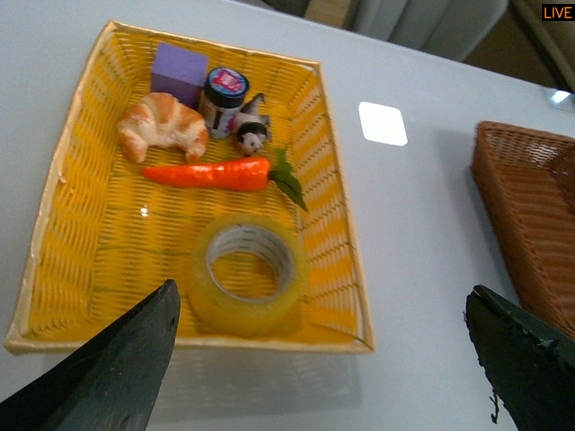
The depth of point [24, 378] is 0.29 meters.
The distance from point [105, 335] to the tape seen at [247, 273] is 0.32 meters.
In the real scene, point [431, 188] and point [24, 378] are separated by 0.54 meters, point to point.
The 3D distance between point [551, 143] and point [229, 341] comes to 0.63 meters.
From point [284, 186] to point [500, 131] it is 0.39 meters.
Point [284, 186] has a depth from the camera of 0.43 meters.
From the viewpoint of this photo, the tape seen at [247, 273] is 0.39 meters away.
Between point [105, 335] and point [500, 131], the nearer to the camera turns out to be point [105, 335].
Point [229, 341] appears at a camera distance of 0.29 meters.
